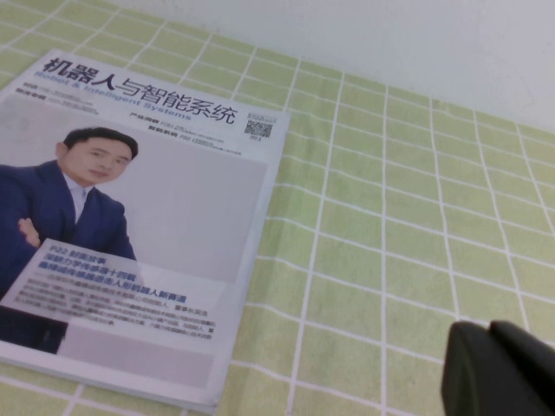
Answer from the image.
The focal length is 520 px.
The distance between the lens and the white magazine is 0.332 metres.
